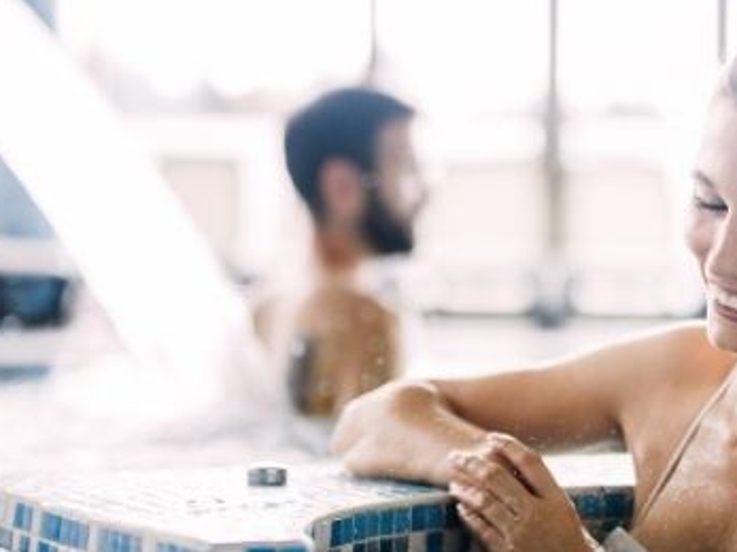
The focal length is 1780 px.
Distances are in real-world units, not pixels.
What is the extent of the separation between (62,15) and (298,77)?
1964 millimetres

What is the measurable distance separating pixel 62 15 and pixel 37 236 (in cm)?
118

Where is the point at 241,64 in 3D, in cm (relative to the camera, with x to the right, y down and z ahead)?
(-80, -132, 1116)

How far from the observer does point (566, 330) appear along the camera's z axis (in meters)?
10.5

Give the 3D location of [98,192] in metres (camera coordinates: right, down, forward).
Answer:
(-0.83, -0.26, 5.50)

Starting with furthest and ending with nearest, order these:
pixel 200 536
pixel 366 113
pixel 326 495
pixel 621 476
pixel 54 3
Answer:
1. pixel 54 3
2. pixel 366 113
3. pixel 621 476
4. pixel 326 495
5. pixel 200 536

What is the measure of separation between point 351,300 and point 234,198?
633cm

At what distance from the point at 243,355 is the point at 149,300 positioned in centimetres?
87

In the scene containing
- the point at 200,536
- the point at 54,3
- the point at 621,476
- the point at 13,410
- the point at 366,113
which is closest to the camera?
the point at 200,536

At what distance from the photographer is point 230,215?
1037 centimetres

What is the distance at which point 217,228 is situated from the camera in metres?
10.3

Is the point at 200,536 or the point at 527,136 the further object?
the point at 527,136

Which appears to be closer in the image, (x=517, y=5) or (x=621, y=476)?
(x=621, y=476)

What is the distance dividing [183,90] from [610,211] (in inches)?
116

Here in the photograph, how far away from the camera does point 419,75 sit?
421 inches

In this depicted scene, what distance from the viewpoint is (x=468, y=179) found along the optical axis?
33.9 ft

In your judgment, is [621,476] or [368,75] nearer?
[621,476]

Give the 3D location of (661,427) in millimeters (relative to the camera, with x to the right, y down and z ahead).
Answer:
(375, 195, 2262)

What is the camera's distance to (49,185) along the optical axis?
5513 millimetres

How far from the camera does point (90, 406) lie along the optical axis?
5173 mm

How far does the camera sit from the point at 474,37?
34.6 ft

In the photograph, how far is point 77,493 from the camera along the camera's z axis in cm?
199

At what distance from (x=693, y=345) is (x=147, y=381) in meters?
4.64
